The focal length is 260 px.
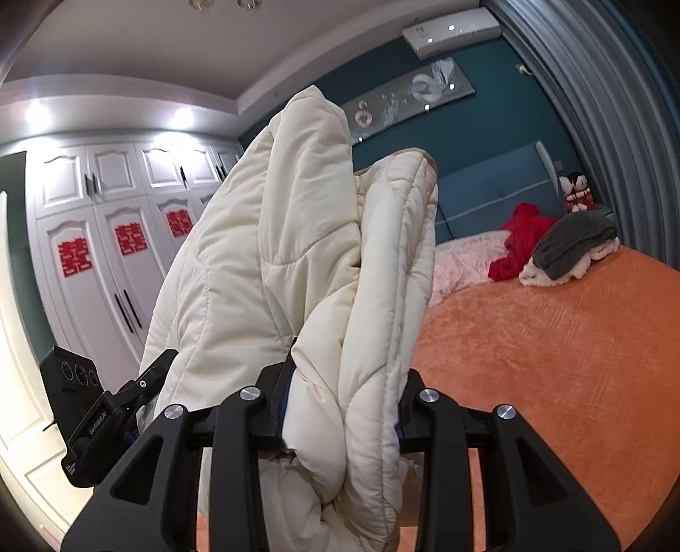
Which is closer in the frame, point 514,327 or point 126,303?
point 514,327

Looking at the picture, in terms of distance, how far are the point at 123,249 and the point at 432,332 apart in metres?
1.613

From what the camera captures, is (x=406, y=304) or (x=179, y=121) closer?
(x=406, y=304)

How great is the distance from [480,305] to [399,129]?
1.480 m

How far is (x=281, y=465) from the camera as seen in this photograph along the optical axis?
72 millimetres

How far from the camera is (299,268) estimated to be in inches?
4.49

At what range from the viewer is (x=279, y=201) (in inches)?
5.02

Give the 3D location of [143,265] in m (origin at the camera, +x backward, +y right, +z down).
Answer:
(-1.157, -1.098, -0.057)

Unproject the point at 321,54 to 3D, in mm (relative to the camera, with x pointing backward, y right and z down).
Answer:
(-1494, -144, -1722)

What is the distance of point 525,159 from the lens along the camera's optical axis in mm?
1387

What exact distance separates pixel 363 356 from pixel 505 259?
4.566 feet

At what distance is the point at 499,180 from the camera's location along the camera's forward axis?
1.497 metres

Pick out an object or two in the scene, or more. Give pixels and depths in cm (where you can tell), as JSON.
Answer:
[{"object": "orange bedspread", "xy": [552, 348], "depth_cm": 55.0}, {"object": "wardrobe doors", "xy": [106, 238]}]

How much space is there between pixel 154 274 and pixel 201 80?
1.453 m

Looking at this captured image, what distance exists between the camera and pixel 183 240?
1.477m

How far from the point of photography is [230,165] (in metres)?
2.115

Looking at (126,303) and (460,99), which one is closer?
(126,303)

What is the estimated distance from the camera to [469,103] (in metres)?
1.511
